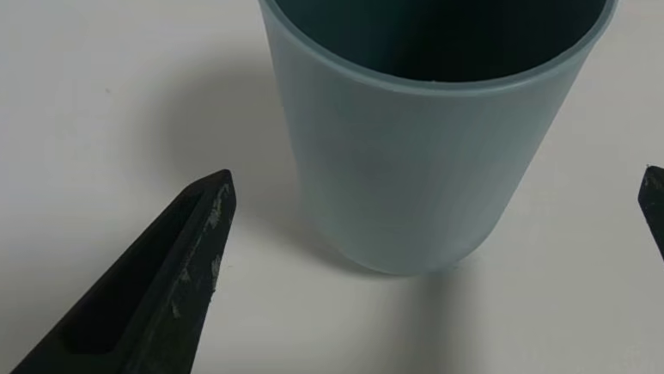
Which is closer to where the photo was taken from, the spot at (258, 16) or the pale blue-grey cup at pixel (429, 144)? pale blue-grey cup at pixel (429, 144)
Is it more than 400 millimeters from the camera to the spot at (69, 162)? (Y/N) N
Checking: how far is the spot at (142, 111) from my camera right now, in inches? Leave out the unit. 9.1
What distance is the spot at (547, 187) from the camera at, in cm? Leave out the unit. 20.3
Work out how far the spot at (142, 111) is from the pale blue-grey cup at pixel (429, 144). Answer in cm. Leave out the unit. 15.8
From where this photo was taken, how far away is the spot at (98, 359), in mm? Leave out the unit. 75
